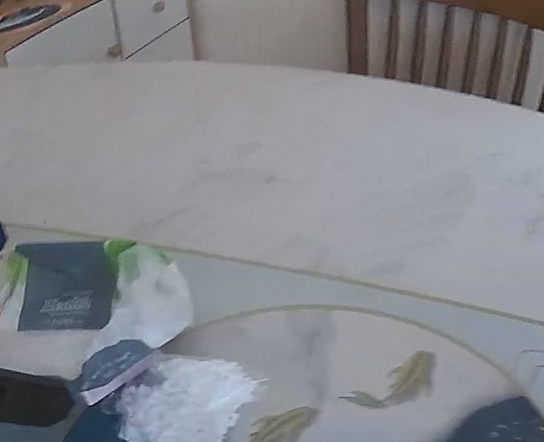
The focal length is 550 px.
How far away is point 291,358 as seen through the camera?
0.270 m

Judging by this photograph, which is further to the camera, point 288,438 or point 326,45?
point 326,45

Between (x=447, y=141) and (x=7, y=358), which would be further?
(x=447, y=141)

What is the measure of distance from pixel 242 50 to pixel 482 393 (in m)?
1.138

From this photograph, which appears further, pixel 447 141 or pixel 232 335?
pixel 447 141

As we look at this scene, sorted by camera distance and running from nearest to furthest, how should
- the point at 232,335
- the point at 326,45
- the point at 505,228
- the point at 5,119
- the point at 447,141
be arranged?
the point at 232,335, the point at 505,228, the point at 447,141, the point at 5,119, the point at 326,45

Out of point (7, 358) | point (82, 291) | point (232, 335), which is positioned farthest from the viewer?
point (232, 335)

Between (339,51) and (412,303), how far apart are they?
3.262 feet

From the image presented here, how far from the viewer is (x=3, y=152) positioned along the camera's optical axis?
0.478 m

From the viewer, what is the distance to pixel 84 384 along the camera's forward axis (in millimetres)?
211

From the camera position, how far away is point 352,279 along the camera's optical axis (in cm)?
31.6

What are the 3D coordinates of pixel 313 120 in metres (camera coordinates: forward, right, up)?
(0.477, 0.036, 0.088)

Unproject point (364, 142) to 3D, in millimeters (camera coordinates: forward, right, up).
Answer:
(444, 74, 65)

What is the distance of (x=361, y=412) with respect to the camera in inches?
9.57

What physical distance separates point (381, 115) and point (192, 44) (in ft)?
2.937

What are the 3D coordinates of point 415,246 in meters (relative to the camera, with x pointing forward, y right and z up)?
(0.339, 0.089, -0.014)

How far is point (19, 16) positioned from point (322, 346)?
2.690 ft

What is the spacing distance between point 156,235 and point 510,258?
0.227 m

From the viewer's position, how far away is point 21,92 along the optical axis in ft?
1.969

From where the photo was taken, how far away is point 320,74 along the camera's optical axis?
56.2 cm

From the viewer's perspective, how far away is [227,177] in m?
0.408

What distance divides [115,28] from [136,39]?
0.256 feet

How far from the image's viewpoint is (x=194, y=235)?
354 mm
